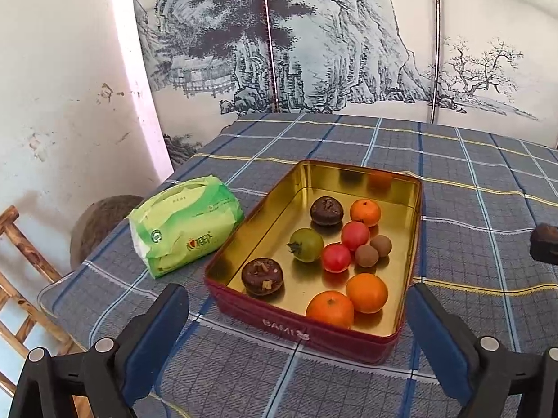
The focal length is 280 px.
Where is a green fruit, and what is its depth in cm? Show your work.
Pixel: (307, 244)
Opposite edges: (298, 260), (314, 229)
Size in pixels = sqrt((314 - 298)^2 + (260 - 229)^2) = 35 px
True size ≈ 3.7 cm
Depth = focal length * true size / size in pixels = 280 * 3.7 / 35 = 29.6 cm
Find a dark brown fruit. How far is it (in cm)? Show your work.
Pixel: (262, 277)
Opposite edges: (244, 285), (281, 268)
Size in pixels = sqrt((281 - 244)^2 + (285 - 268)^2) = 41 px
True size ≈ 4.0 cm
Depth = focal length * true size / size in pixels = 280 * 4.0 / 41 = 27.3 cm
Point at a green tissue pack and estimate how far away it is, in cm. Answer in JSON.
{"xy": [185, 233], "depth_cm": 28.9}
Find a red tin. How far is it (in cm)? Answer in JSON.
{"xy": [298, 334], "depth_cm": 21.3}
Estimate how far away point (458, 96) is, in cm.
68.0
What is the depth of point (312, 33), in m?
0.678
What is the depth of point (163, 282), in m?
0.281
